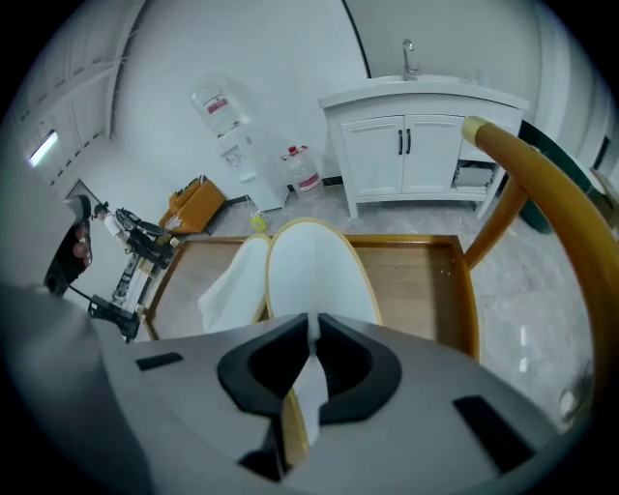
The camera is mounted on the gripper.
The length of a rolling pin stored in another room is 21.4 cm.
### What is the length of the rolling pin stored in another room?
The rolling pin is 21.4 cm long.

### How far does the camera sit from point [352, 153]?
65.8 cm.

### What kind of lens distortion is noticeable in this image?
Strong fisheye distortion

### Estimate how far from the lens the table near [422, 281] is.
13.5 cm.

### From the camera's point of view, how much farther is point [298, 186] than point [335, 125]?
68.4 cm.

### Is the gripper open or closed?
The gripper looks closed or nearly closed, with its black fingertips close together.

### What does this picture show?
A fisheye view past a gripper shows white, slipper-like items with tan edging on a wooden surface, in a room with a white sink cabinet and a water dispenser.

